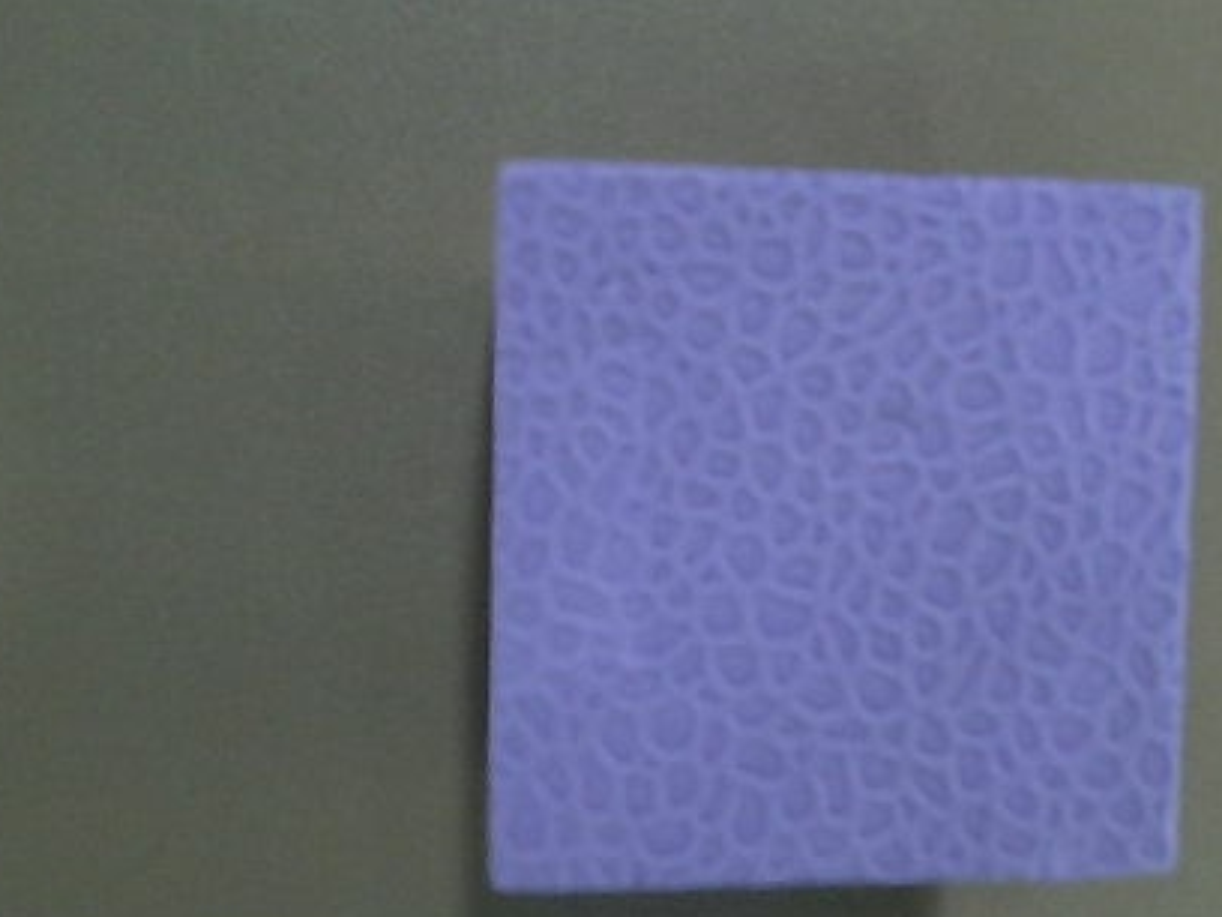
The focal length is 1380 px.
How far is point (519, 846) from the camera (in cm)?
11.6
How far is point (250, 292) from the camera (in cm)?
16.9
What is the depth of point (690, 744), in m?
0.116
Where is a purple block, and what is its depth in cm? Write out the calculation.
Pixel: (843, 436)
Edge pixels: (839, 883), (848, 176)
Apparent size = √((848 - 839)² + (883 - 176)²) = 707 px
Actual size ≈ 6.0 cm
Depth = focal length × actual size / apparent size = 1380 × 6.0 / 707 = 11.7 cm
